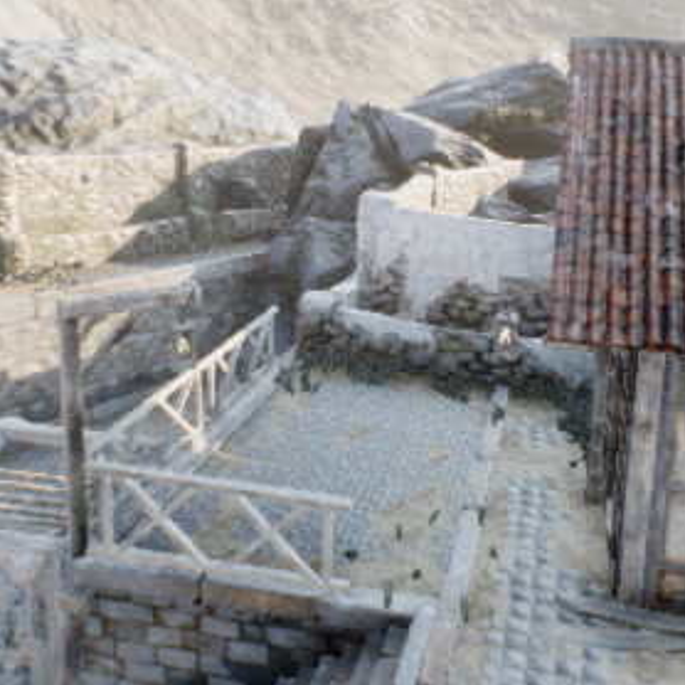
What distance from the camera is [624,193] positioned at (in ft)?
27.2

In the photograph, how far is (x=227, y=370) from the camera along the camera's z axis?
13129 mm

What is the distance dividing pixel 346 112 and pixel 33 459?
561 inches

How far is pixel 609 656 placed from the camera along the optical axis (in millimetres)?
7920

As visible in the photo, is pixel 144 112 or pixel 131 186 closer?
pixel 131 186

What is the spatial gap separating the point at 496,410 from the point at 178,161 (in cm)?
1619

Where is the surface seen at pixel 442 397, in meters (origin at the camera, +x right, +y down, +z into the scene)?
(1.82, 0.90, 13.99)

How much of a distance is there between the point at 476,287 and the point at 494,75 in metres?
19.7

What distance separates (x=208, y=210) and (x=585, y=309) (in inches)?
758

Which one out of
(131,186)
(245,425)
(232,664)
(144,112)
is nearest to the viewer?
(232,664)

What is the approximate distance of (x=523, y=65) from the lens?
28.8 metres

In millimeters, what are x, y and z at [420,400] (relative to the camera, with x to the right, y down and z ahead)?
(1414, 925, 13887)

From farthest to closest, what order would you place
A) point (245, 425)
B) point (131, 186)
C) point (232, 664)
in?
point (131, 186)
point (245, 425)
point (232, 664)

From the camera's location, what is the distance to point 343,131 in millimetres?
25458

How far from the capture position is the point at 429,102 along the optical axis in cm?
2831

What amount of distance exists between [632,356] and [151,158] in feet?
63.7

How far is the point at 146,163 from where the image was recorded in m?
24.4

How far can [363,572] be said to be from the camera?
928 cm

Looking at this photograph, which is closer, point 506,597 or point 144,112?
point 506,597

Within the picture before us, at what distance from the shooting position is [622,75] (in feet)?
29.6

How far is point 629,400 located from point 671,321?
4.31 ft

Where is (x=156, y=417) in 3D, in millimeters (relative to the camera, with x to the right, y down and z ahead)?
(-4629, 1751, 21353)

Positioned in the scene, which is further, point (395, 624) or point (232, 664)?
point (232, 664)
